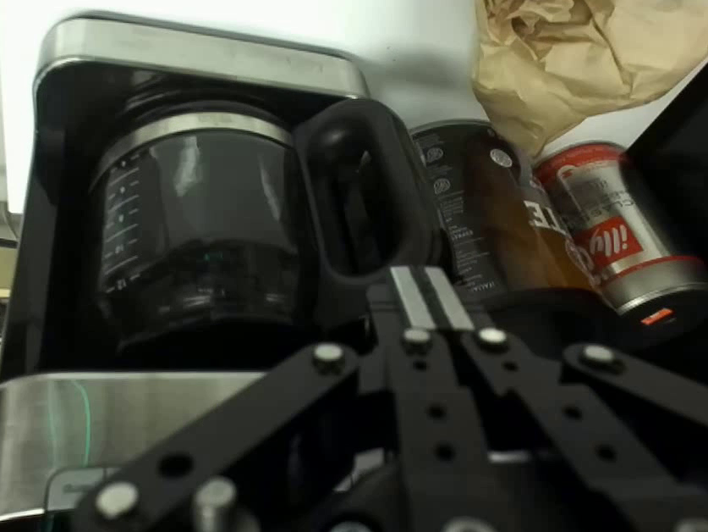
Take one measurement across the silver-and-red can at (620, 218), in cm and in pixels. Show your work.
Physical span ≈ 15.6 cm
Edge pixels: (579, 145), (683, 331)
Apparent span = sqrt((683 - 579)^2 + (331 - 145)^2) = 213 px
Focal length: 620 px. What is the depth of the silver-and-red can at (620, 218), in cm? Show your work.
Depth = focal length * physical span / apparent span = 620 * 15.6 / 213 = 45.4 cm
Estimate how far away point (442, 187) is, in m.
0.414
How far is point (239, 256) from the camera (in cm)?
29.4
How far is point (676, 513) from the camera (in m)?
0.076
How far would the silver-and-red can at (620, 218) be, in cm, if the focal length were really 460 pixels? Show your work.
Depth = focal length * physical span / apparent span = 460 * 15.6 / 213 = 33.7 cm
